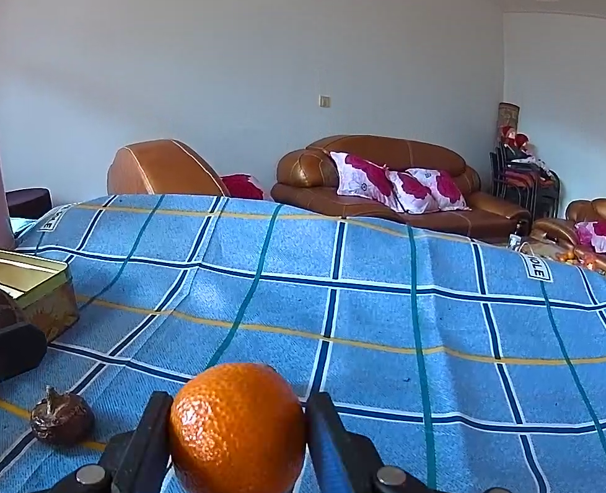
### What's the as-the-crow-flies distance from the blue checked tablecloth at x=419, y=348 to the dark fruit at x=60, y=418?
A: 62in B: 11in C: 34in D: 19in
B

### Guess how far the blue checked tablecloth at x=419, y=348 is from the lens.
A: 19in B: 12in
B

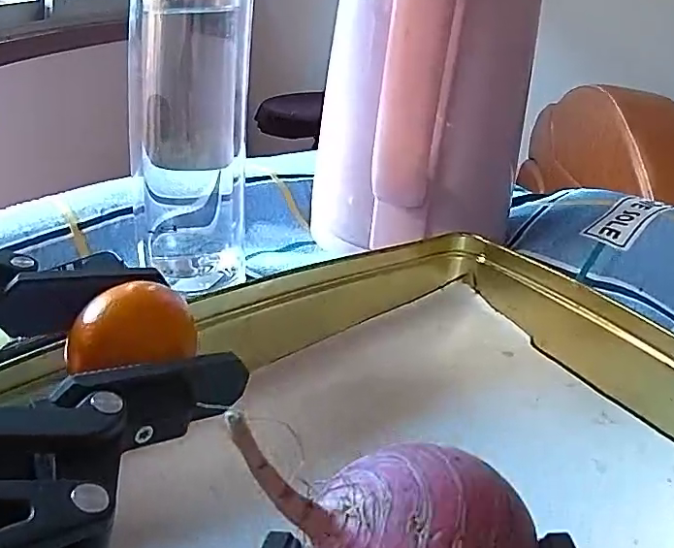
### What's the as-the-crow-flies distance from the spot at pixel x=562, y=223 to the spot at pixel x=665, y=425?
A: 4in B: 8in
B

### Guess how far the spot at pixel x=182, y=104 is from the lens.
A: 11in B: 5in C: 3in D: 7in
A

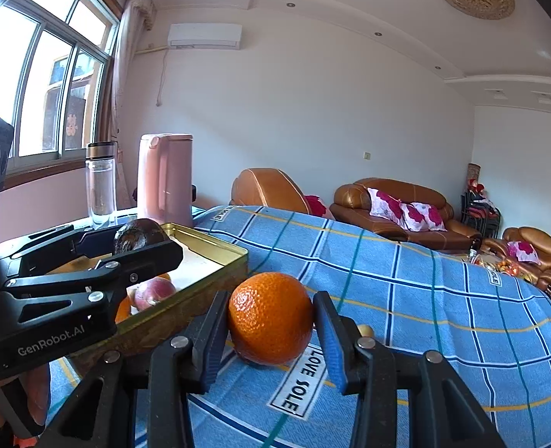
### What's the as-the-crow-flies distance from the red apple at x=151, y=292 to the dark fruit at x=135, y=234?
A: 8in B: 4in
B

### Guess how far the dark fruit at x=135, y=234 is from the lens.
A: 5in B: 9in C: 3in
A

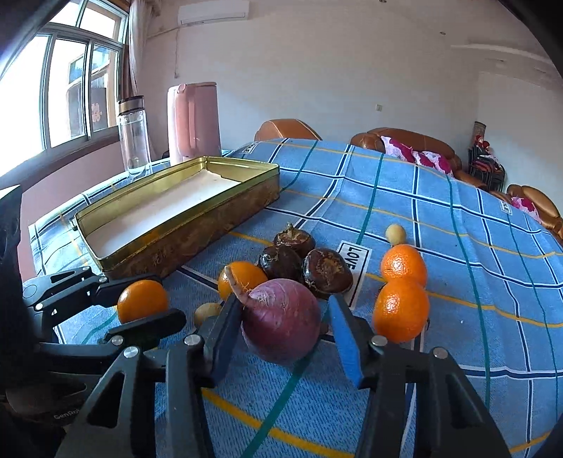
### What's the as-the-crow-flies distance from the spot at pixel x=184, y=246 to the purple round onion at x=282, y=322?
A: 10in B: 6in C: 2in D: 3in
B

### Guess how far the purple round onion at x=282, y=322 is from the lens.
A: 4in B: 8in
A

